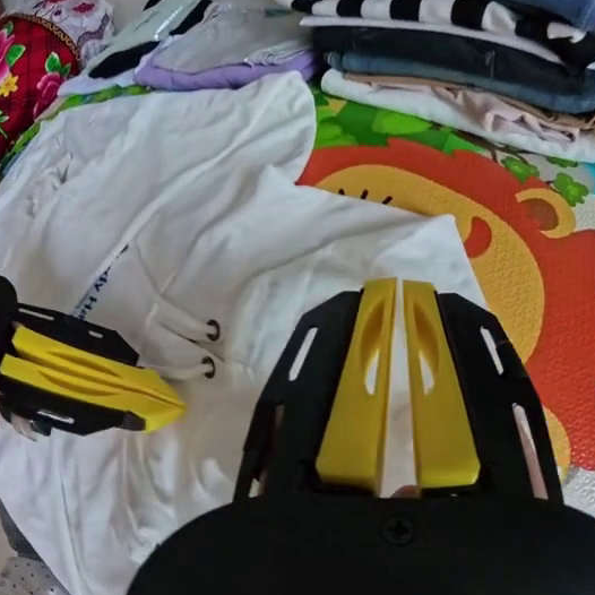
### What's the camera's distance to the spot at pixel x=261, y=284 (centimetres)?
27.5 centimetres

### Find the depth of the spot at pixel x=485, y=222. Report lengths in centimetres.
27.1 centimetres

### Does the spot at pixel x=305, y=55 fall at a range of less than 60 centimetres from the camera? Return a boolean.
true

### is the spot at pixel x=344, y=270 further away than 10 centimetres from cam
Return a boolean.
true

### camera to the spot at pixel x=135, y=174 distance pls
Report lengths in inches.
16.2 inches

